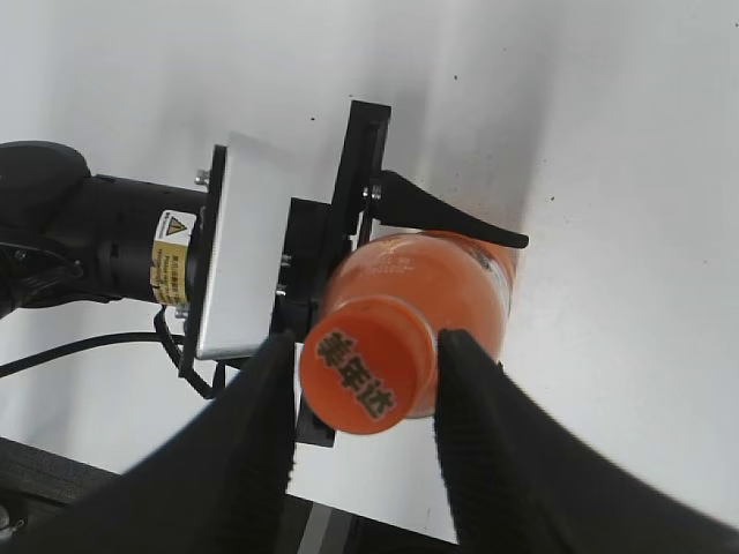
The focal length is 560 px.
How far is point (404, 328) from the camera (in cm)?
13.1
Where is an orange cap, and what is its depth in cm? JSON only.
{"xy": [366, 364], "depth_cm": 12.5}
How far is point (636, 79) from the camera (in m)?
0.320
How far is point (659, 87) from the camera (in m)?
0.317
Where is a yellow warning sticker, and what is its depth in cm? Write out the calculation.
Position in the image: (171, 225)
Endpoints: (151, 257), (187, 260)
Size in pixels = √((187 − 151)² + (260 − 257)²) = 36 px
Actual size ≈ 1.5 cm
Distance from the camera = focal length × actual size ÷ size in pixels = 560 × 1.5 ÷ 36 = 23.3 cm
